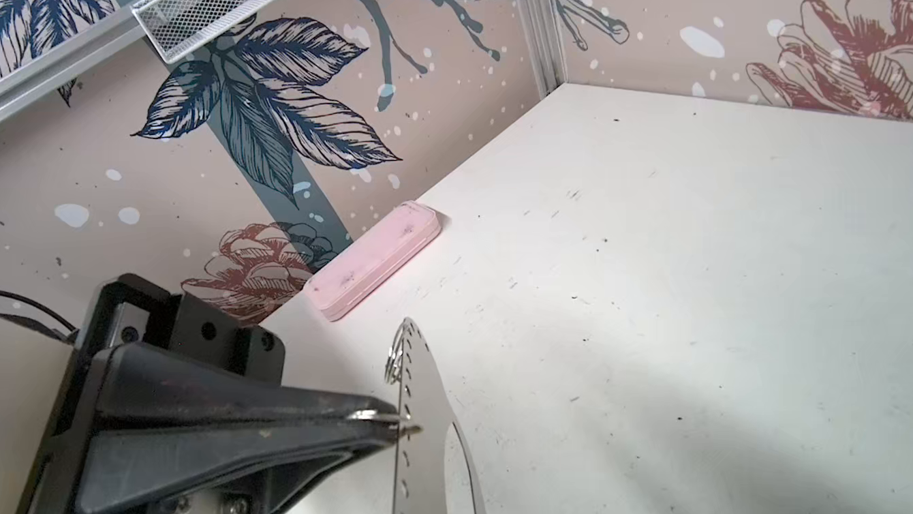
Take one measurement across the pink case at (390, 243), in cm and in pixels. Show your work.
Real size ≈ 20.2 cm
Opposite edges: (316, 306), (431, 209)
Size in pixels = √((431 - 316)² + (306 - 209)²) = 150 px
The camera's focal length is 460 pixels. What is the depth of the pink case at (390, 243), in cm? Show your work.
Distance from the camera = focal length · real size / size in pixels = 460 · 20.2 / 150 = 61.9 cm
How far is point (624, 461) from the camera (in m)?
0.346
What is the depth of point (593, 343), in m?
0.426
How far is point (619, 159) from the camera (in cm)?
59.1
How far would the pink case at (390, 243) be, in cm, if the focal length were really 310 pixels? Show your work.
Distance from the camera = focal length · real size / size in pixels = 310 · 20.2 / 150 = 41.7 cm
